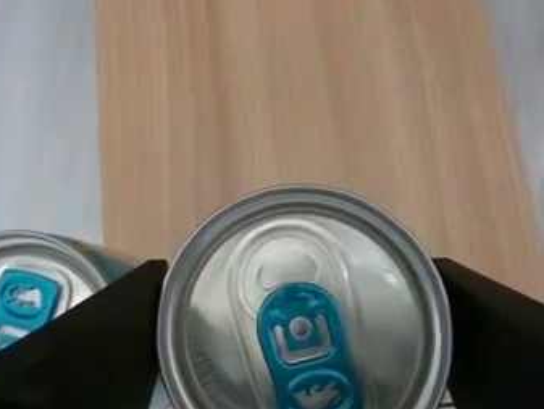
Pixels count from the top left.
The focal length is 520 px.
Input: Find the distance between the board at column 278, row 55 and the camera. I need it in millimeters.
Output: That's 259 mm.
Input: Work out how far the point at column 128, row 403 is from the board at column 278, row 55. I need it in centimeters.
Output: Looks like 20.9 cm.
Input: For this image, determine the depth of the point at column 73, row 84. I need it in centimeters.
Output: Estimated at 31.4 cm.
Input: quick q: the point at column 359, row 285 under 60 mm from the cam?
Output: No.
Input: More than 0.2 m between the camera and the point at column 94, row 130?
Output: Yes.
